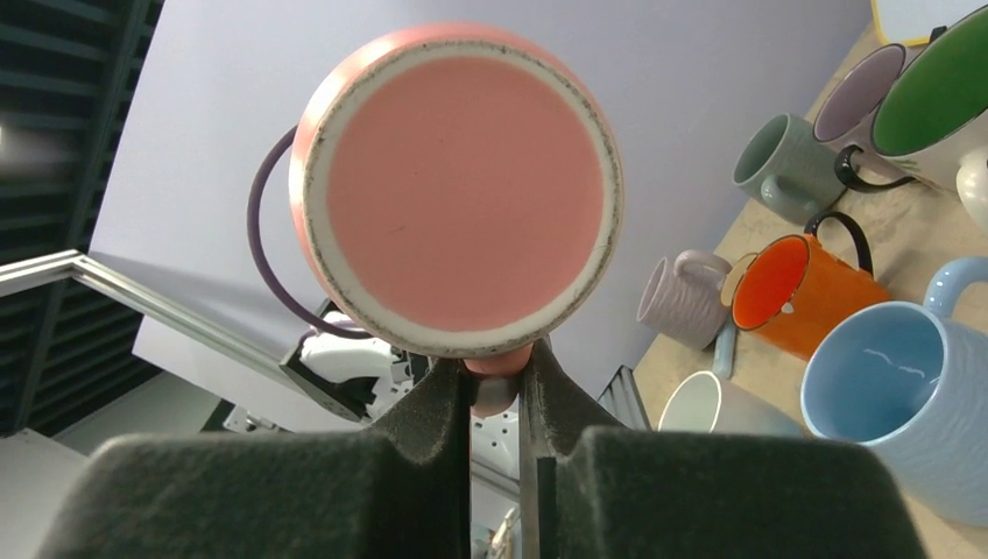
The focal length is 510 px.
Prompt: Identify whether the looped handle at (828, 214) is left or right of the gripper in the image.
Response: Right

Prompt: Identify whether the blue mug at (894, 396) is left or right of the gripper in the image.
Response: Right

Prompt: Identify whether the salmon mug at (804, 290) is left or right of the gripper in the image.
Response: Right

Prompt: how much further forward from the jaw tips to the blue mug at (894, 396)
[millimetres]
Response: Around 59 mm

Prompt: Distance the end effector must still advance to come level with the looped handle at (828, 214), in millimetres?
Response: Around 222 mm

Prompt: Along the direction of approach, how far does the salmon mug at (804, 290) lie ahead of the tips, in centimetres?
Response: Around 15.0 cm

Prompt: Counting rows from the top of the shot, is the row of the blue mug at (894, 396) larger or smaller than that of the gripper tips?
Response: Larger

